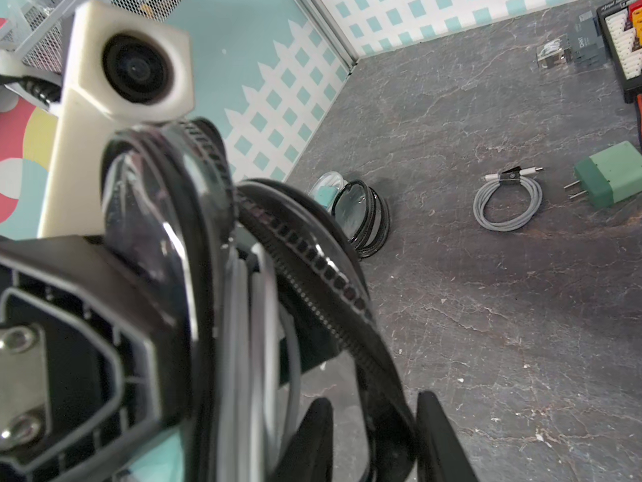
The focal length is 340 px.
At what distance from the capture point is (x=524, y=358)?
0.27m

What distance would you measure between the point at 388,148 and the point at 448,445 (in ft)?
1.65

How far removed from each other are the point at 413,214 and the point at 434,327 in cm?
15.0

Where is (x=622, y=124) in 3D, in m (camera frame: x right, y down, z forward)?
(0.301, -0.108, 0.293)

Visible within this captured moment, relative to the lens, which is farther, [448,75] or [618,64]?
[448,75]

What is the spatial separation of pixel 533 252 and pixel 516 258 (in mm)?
17

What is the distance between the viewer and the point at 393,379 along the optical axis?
0.09m

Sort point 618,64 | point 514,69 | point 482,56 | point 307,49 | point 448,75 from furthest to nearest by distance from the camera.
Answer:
point 307,49 > point 448,75 > point 482,56 > point 514,69 > point 618,64

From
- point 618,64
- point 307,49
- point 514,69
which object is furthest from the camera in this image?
point 307,49

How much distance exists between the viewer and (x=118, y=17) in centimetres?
12.3

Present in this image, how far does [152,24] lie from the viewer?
12.9cm

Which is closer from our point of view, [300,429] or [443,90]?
[300,429]

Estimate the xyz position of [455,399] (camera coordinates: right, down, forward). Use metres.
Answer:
(0.123, 0.133, 0.294)

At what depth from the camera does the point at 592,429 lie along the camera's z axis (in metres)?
0.22

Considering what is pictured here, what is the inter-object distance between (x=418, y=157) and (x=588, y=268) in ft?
0.89

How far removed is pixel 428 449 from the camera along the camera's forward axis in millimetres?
77

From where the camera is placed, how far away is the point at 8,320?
0.310 feet

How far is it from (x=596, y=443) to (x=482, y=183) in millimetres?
256

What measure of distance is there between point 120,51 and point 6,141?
1.934ft

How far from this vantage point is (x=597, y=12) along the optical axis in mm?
348

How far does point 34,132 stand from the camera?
1.892 feet

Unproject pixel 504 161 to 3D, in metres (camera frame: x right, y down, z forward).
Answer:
(0.219, -0.089, 0.371)

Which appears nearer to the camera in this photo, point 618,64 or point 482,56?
point 618,64
